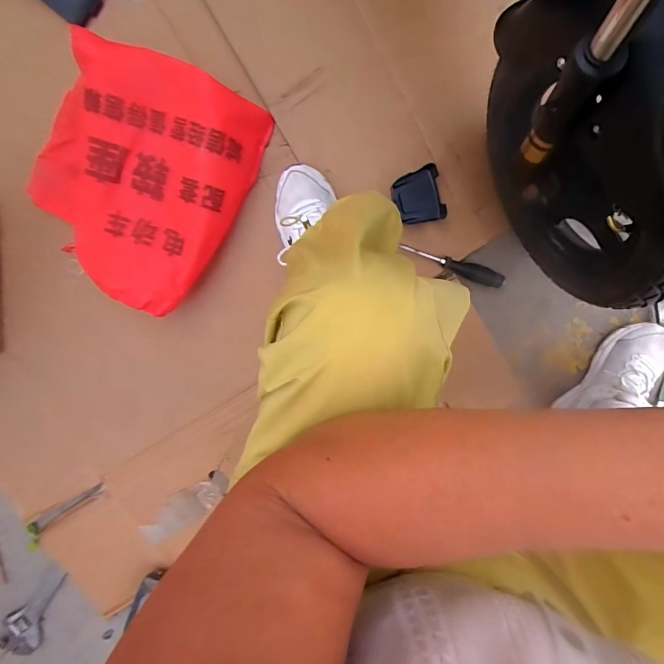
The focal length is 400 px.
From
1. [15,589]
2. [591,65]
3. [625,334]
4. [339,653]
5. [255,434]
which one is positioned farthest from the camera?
[15,589]

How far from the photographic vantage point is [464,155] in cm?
66.5

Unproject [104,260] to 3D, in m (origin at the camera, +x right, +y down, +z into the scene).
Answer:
(-0.371, -0.117, 0.647)

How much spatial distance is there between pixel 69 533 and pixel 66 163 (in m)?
0.750

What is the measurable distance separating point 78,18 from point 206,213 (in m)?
0.406

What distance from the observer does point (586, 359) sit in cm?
75.8

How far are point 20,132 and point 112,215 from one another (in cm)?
32.6

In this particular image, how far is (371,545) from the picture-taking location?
0.189 m

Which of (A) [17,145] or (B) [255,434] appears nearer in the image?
(B) [255,434]

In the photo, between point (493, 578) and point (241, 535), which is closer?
point (241, 535)

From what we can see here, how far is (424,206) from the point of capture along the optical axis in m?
0.688

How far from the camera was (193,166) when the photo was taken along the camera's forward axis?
61.9 cm

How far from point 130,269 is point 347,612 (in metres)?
0.607

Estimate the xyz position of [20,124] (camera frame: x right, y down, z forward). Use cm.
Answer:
(-60.1, -40.0, 76.5)

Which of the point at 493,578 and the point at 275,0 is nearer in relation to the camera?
the point at 493,578

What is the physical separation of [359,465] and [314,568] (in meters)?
0.049

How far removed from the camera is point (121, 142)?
63.0 cm

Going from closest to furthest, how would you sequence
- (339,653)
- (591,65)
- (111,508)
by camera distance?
(339,653) → (591,65) → (111,508)

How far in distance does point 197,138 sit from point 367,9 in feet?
1.144

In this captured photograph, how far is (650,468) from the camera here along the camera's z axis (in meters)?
0.149

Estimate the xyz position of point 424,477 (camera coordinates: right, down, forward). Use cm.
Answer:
(4.2, 6.6, 18.1)

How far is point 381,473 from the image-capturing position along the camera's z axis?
7.39 inches

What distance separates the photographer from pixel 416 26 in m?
0.640
